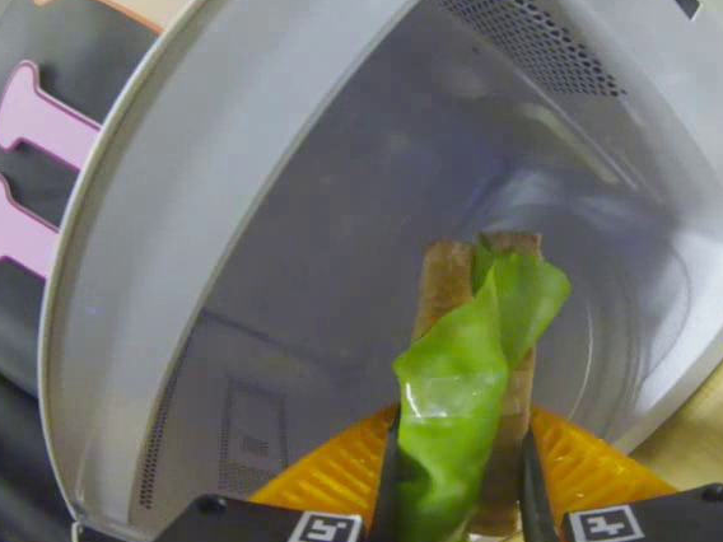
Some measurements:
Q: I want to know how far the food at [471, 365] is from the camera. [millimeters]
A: about 93 mm
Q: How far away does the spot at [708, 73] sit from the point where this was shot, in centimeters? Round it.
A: about 7 cm
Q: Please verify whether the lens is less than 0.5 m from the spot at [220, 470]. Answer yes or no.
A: yes
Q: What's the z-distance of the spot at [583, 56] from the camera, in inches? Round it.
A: about 3 in
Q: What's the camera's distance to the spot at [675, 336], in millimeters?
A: about 142 mm
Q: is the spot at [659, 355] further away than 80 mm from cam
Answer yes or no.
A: yes
